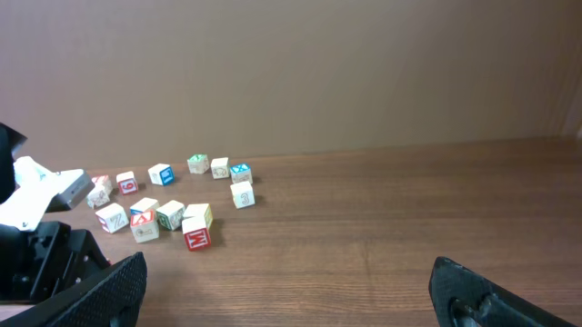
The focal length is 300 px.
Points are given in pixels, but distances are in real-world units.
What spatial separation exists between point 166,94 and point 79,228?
0.941ft

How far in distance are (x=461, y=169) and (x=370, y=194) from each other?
0.18 meters

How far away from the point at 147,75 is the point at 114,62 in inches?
2.61

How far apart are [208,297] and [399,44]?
51.0 centimetres

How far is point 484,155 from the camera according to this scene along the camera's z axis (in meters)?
0.55

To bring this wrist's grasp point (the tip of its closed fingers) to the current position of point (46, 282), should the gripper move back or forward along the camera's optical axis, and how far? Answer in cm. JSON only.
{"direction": "forward", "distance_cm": 14.2}

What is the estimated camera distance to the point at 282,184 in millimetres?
522

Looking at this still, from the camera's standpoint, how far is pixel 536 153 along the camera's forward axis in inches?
21.13

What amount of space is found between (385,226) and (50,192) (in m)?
0.38

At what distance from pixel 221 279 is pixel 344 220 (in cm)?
18.0

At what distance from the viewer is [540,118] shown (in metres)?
0.58

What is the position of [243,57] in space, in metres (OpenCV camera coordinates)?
(-0.085, -0.198, 0.555)

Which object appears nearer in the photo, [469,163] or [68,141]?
[469,163]

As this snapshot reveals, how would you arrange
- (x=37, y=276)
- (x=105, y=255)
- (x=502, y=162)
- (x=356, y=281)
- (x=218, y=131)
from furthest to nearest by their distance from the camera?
(x=218, y=131) > (x=502, y=162) > (x=105, y=255) > (x=356, y=281) > (x=37, y=276)

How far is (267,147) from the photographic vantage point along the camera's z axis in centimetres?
63.6

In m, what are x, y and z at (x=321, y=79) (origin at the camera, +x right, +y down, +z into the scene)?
(0.064, -0.160, 0.567)

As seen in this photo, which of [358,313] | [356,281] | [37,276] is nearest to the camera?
[37,276]

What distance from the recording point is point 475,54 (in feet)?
1.76

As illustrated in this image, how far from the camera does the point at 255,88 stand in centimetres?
58.0

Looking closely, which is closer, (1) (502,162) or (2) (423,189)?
(2) (423,189)

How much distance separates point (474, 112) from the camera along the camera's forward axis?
58.5 cm

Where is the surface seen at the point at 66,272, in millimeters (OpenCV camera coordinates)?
(-194, 96, 255)

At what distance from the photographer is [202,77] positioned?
0.57 meters

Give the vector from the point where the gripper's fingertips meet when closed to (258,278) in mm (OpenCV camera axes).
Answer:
(-33, 96, 238)

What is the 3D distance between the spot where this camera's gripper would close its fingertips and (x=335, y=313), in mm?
223

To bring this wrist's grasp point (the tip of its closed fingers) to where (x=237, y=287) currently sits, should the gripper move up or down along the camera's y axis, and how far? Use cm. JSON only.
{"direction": "down", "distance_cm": 10.2}

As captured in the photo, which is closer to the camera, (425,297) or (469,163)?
(425,297)
